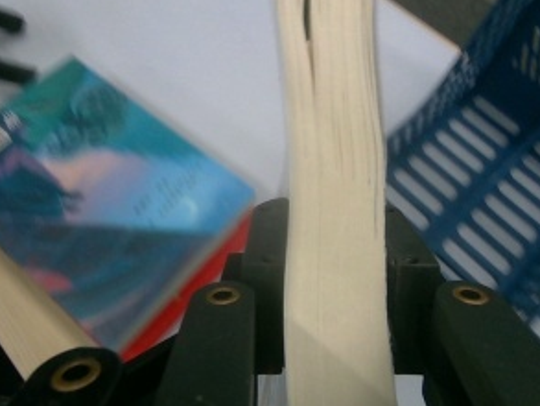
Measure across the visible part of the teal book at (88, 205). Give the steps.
True size ≈ 16.6 cm
Edges: (26, 270), (167, 124)
Apparent size = √((167 − 26)² + (270 − 124)²) = 203 px
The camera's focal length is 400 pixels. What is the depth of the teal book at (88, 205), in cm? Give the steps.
Depth = focal length × true size ÷ apparent size = 400 × 16.6 ÷ 203 = 32.7 cm
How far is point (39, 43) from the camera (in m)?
0.461
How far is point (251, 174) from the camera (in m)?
0.403
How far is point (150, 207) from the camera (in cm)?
33.4
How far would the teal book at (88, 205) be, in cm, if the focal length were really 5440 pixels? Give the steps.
Depth = focal length × true size ÷ apparent size = 5440 × 16.6 ÷ 203 = 444.8 cm
